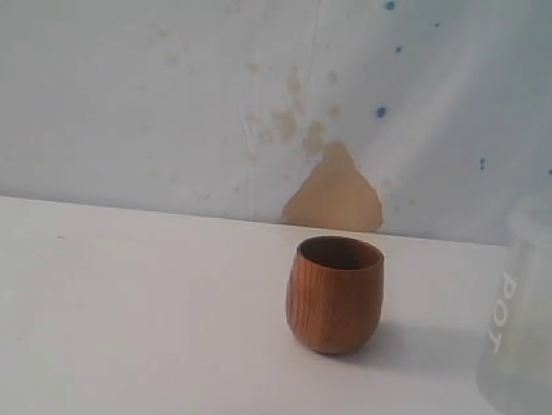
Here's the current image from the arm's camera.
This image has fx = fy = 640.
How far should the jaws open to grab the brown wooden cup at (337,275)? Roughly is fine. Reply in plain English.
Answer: The physical width of the brown wooden cup at (337,275) comes out to 7 cm.
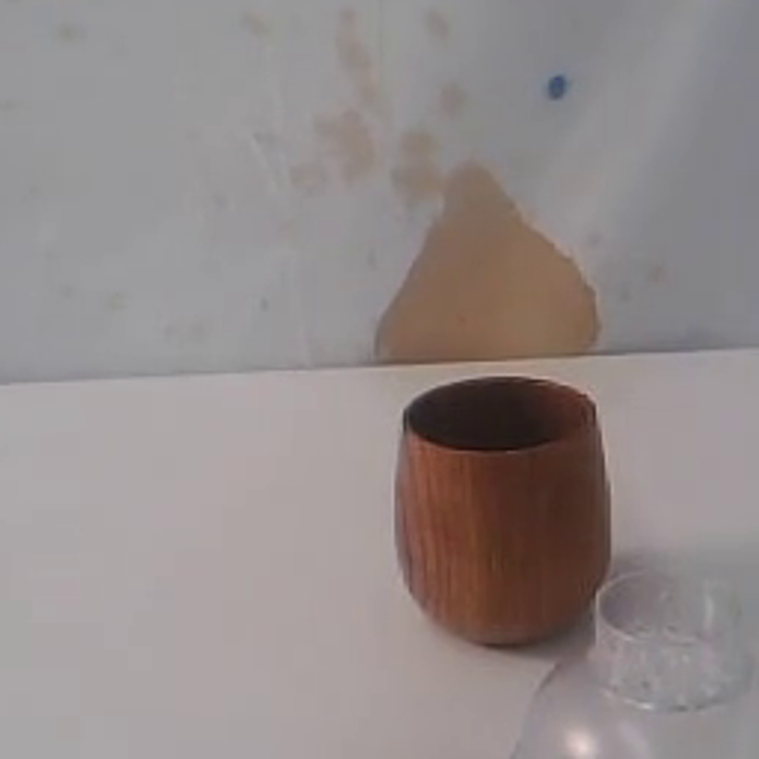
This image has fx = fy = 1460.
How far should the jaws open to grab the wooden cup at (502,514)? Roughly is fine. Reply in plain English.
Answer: The physical width of the wooden cup at (502,514) comes out to 7 cm.
